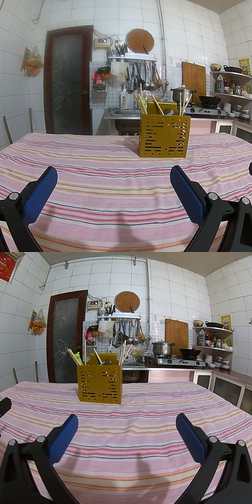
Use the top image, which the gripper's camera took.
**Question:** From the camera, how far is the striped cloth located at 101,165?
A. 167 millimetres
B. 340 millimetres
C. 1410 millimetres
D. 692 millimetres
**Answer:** B. 340 millimetres

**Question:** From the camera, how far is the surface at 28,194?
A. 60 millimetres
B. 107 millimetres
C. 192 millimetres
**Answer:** A. 60 millimetres

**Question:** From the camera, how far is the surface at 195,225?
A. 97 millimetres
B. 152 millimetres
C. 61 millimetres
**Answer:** B. 152 millimetres

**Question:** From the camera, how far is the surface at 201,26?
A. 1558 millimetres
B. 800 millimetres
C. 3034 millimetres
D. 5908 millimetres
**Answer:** A. 1558 millimetres

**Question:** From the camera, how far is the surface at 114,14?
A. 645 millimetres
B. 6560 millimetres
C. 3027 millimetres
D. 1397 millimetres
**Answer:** D. 1397 millimetres

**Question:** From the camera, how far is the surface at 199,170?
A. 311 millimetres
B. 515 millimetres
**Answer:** A. 311 millimetres

